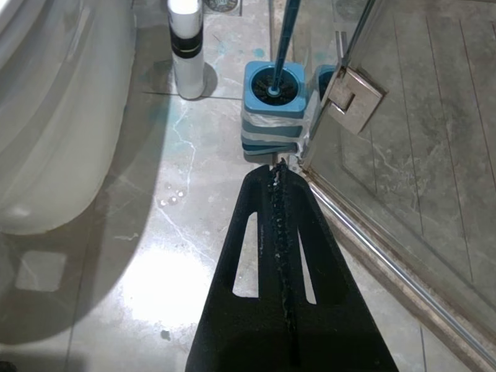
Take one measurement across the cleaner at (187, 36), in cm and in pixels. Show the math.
Actual size ≈ 5.6 cm
Opposite edges: (170, 38), (203, 36)
Size in the image = √((203 − 170)² + (38 − 36)²) = 33 px
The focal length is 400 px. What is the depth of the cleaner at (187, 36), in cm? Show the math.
Distance = focal length × actual size / size in the image = 400 × 5.6 / 33 = 67.9 cm
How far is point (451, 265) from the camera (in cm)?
59.8
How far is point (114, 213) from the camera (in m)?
0.73
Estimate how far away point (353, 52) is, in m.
0.47
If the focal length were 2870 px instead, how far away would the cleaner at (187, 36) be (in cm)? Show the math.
Distance = focal length × actual size / size in the image = 2870 × 5.6 / 33 = 487.0 cm
